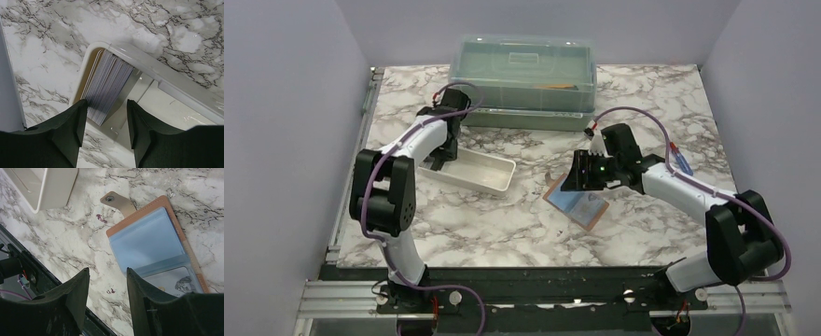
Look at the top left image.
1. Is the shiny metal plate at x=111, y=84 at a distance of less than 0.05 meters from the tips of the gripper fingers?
Yes.
